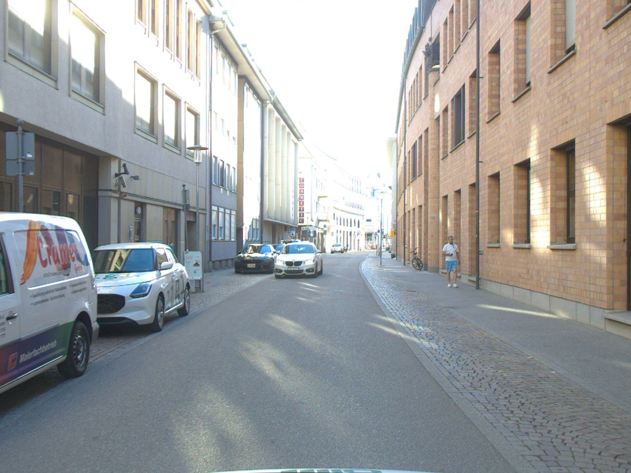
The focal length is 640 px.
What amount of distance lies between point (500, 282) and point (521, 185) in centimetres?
314

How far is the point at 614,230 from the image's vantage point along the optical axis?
1142 centimetres

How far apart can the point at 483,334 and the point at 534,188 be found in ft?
19.7

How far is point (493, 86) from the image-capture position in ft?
67.0

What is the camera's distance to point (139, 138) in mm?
21257

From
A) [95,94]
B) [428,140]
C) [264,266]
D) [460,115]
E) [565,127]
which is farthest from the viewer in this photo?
[428,140]

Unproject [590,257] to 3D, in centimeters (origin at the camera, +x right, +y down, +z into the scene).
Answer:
(522, 39, 1224)

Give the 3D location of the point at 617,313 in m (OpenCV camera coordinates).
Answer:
(5.13, 1.25, 10.99)

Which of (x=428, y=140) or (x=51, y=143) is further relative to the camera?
(x=428, y=140)

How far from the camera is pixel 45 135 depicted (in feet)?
49.1

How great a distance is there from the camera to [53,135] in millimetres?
15117

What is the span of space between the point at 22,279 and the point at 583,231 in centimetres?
1050

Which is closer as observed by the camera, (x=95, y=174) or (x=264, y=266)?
(x=95, y=174)

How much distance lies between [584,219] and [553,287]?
2315 mm

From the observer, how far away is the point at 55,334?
6448 mm

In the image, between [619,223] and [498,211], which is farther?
[498,211]

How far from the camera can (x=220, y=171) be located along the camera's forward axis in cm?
3327

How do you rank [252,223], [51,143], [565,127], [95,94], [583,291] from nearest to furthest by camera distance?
[583,291] → [565,127] → [51,143] → [95,94] → [252,223]

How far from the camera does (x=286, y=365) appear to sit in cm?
753

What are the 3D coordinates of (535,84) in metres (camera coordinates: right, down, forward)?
(5.35, -3.53, 15.67)

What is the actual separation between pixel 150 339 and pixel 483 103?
1513cm

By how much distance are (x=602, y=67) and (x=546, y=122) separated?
3.13 metres

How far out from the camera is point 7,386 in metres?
5.41
